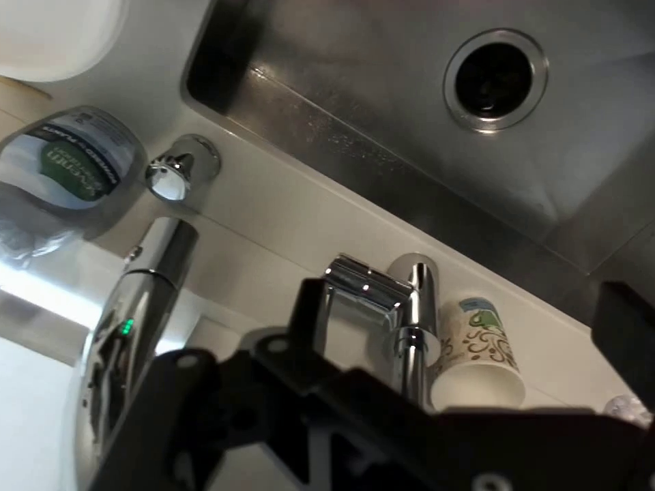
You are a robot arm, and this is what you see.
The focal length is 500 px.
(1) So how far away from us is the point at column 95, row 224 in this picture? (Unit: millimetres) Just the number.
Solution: 418
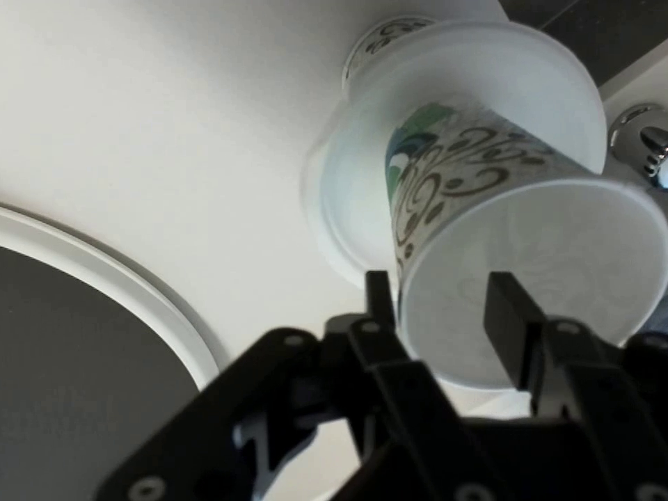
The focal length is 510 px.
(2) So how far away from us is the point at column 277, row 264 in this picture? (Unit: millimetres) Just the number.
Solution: 427
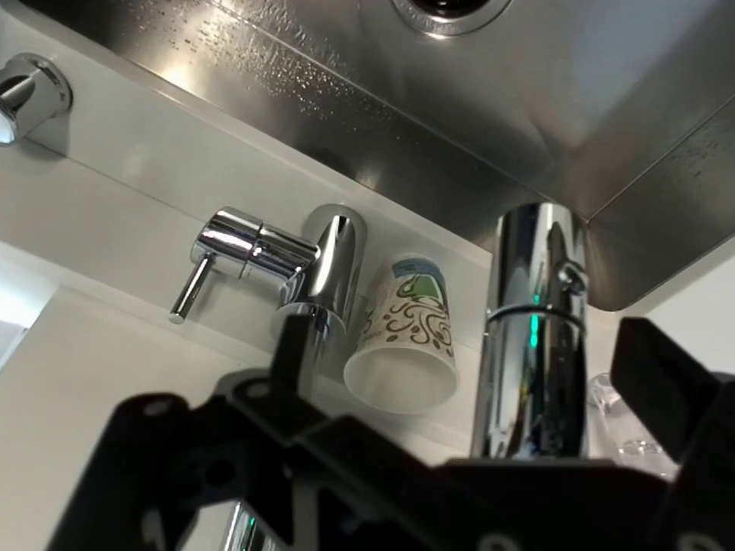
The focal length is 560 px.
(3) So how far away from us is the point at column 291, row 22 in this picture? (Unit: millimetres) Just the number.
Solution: 541
